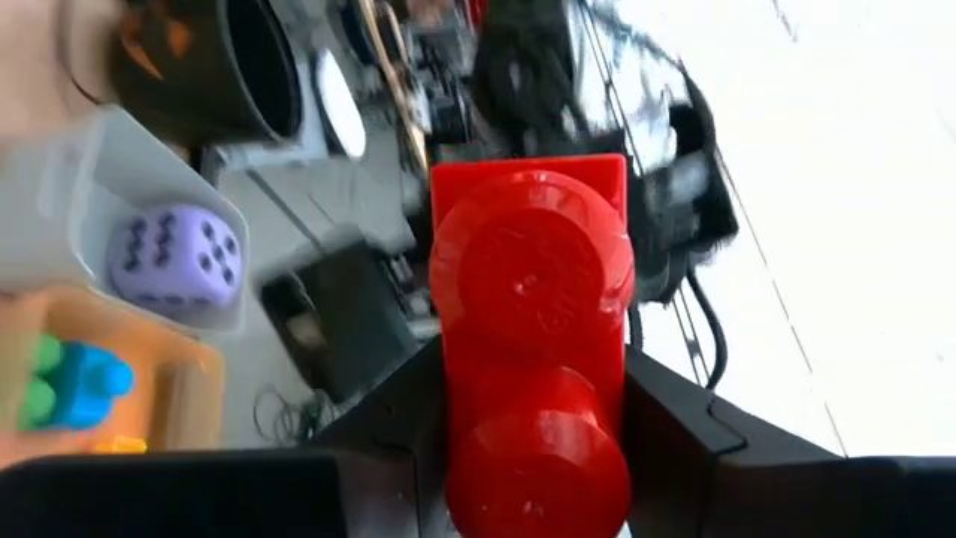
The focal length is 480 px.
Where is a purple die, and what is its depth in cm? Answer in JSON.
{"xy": [174, 248], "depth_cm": 41.4}
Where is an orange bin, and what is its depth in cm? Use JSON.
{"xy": [168, 413], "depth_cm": 44.4}
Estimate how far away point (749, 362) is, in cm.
279.4
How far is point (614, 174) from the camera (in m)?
0.082
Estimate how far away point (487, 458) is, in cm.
6.9
